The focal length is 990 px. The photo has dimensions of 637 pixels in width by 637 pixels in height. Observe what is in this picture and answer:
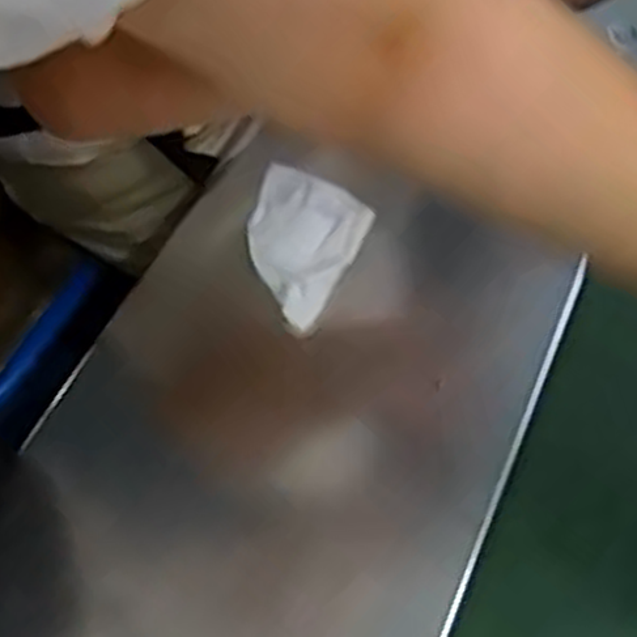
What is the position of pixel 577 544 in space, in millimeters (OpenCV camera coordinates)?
(160, 139, 628)

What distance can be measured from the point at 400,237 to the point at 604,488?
199mm

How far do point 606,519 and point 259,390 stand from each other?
0.799 feet

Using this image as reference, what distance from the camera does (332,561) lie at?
0.69m

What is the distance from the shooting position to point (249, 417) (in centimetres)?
70.5

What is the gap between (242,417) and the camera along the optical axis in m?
0.71

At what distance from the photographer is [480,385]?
62.2cm

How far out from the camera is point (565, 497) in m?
0.63

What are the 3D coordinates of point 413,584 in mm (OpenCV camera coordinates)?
(62, 173, 666)

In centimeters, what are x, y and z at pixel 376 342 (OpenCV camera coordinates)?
(3.8, 1.5, 66.6)

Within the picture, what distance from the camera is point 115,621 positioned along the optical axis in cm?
68.5

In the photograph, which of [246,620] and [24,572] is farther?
[246,620]

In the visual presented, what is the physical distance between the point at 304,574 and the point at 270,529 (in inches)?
1.50

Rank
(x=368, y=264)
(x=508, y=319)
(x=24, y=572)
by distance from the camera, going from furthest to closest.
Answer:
1. (x=368, y=264)
2. (x=508, y=319)
3. (x=24, y=572)

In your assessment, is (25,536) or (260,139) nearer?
(25,536)

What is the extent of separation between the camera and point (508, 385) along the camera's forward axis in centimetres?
60.6

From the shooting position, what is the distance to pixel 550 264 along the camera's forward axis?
1.786 feet

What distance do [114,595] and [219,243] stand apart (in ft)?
0.82

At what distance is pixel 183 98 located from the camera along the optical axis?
0.45 meters

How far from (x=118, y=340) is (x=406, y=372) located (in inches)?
8.19

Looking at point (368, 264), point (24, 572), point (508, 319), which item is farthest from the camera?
point (368, 264)

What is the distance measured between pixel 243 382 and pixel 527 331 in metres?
0.22
